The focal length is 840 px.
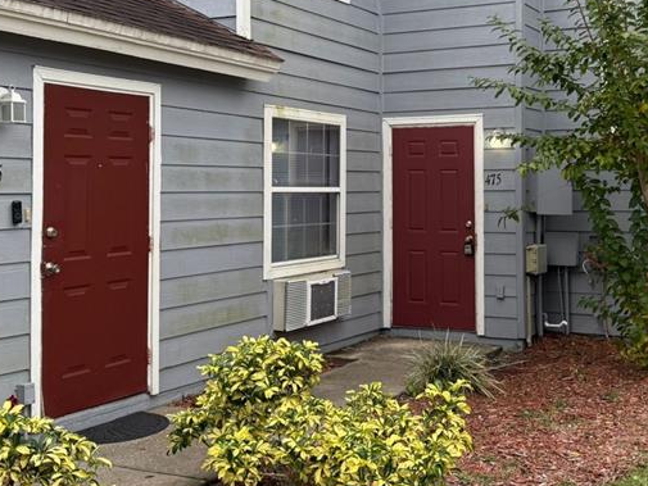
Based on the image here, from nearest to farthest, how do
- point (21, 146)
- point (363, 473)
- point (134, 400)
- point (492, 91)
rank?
point (363, 473)
point (21, 146)
point (134, 400)
point (492, 91)

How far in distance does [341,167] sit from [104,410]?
10.2 ft

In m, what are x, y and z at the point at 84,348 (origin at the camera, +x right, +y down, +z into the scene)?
(-1.43, 0.61, 5.35)

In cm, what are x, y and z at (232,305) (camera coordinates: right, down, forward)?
(-66, 45, 644)

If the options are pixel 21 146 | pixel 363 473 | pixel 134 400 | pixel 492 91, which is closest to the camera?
pixel 363 473

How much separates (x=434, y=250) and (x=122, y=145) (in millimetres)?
3480

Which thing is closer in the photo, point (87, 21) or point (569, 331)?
point (87, 21)

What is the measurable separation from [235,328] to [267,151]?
4.54ft

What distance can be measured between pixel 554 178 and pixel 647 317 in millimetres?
1555

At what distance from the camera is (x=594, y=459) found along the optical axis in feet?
15.2

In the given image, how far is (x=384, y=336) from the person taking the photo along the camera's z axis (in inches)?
323

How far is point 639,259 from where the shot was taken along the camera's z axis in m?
6.67

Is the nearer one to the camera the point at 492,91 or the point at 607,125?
the point at 607,125

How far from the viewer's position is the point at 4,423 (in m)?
3.01

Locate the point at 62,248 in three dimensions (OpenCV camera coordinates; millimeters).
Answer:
(-1521, 15, 5166)

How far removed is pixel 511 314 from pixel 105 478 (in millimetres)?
4244

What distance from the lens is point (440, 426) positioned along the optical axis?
11.1ft

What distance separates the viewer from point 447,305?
7.96 metres

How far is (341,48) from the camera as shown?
7.57 m

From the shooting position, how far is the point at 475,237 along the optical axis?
25.4ft

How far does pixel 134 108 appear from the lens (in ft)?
18.2

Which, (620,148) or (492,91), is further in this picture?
(492,91)

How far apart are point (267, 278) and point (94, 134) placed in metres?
1.98
